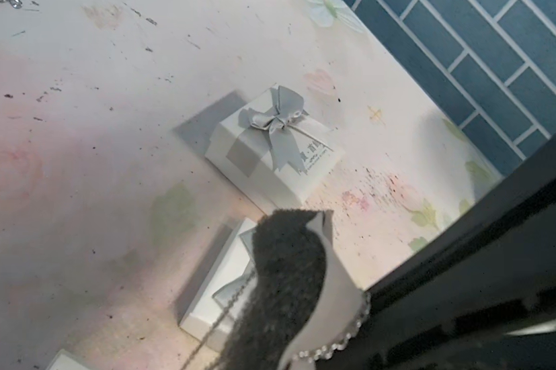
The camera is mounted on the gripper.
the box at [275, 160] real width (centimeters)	7
